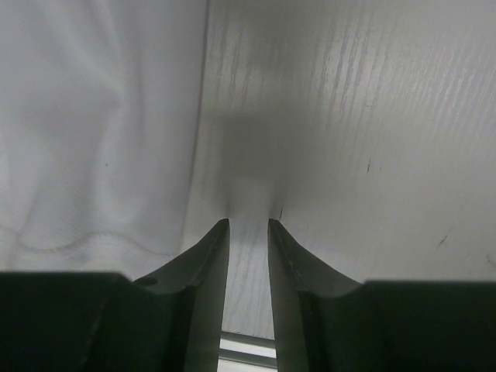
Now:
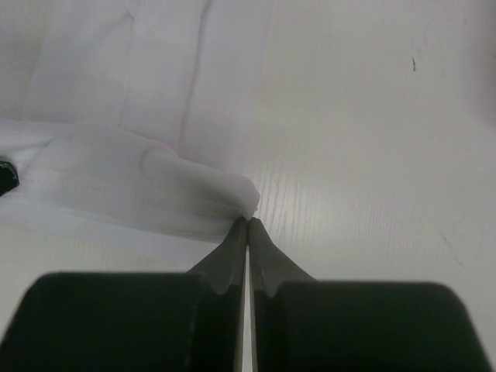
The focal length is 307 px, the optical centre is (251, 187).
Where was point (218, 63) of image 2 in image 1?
out of view
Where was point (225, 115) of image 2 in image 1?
out of view
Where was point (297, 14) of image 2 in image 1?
out of view
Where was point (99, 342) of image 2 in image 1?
on the gripper
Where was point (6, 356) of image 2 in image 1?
on the gripper
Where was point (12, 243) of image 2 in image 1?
out of view
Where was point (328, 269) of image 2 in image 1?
out of view
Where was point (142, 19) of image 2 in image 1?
out of view
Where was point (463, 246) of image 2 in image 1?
out of view
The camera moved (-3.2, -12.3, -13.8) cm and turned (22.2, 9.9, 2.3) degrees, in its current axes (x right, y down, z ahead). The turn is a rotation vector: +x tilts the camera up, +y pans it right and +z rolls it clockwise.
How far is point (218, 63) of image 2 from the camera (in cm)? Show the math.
Match in image 1: out of view, so can't triangulate
Depth: about 28.1 cm
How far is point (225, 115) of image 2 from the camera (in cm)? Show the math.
Match in image 1: out of view, so can't triangulate
Depth: about 28.2 cm
